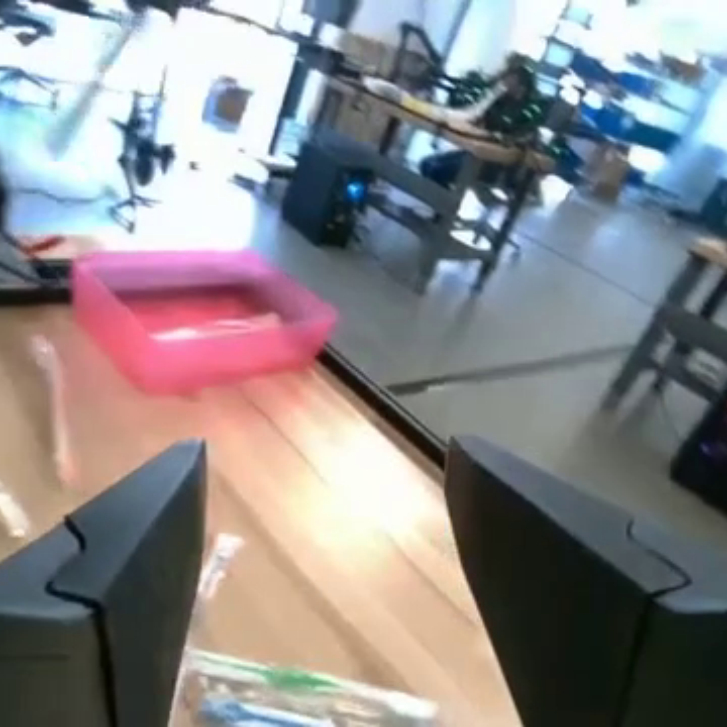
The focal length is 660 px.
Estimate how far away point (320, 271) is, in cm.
345.2
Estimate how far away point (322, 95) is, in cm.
412.6
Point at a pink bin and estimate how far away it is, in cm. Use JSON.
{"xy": [194, 342], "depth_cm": 63.0}
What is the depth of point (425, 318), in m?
3.335
